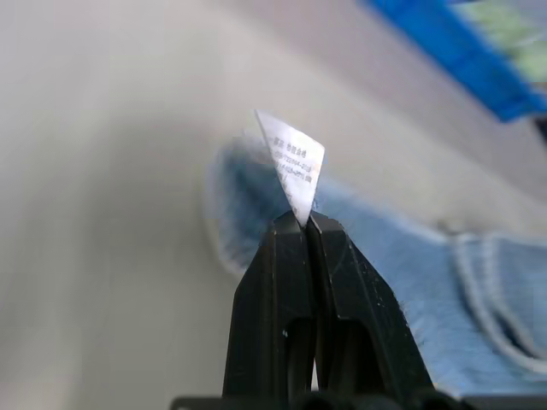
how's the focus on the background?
very blurry
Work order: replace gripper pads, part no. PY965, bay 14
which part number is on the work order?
The part number is PY965.
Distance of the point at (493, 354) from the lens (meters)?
0.211
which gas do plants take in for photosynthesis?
carbon dioxide
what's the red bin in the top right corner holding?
The bin-like object there is blue, not red, and it has something pale green in it.
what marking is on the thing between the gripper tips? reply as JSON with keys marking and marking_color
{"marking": "small printed text", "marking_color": "dark"}
